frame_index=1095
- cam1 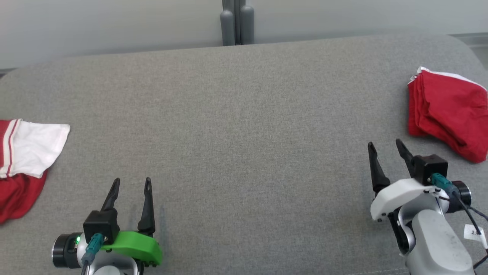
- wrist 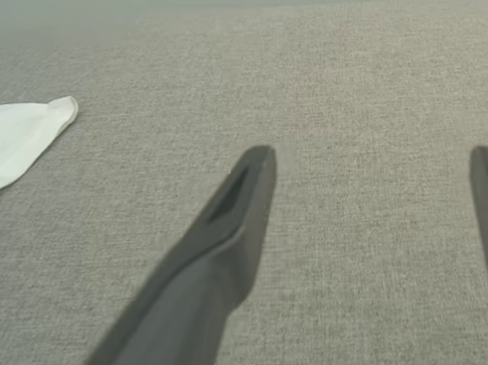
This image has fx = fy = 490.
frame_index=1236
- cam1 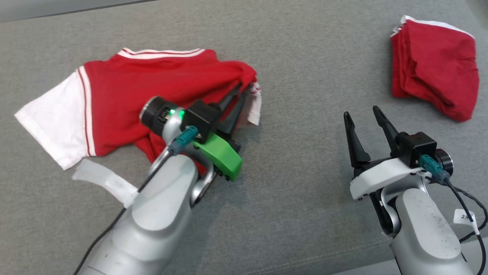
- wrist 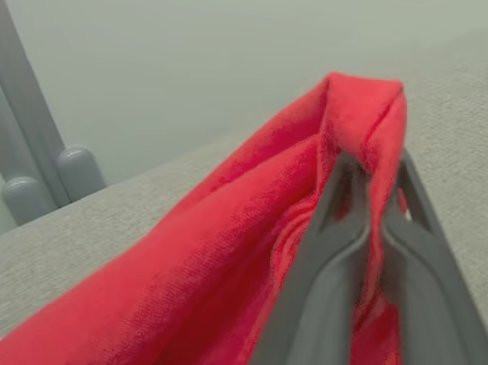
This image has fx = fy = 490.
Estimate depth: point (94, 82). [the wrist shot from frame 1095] 13.5 inches
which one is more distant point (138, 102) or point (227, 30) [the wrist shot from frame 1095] Point (227, 30)
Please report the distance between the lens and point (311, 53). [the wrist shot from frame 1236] 30.2 inches
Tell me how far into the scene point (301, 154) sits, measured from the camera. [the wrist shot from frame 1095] 9.7 inches
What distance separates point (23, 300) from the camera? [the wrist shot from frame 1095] 8.7 inches
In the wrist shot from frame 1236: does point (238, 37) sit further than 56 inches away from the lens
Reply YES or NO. NO
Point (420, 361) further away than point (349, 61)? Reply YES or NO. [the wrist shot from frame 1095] NO
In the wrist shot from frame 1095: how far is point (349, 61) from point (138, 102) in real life 5.2 inches
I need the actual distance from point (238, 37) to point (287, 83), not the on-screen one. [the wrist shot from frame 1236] 4.7 inches
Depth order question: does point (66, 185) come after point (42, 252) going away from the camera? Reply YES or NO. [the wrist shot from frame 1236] YES
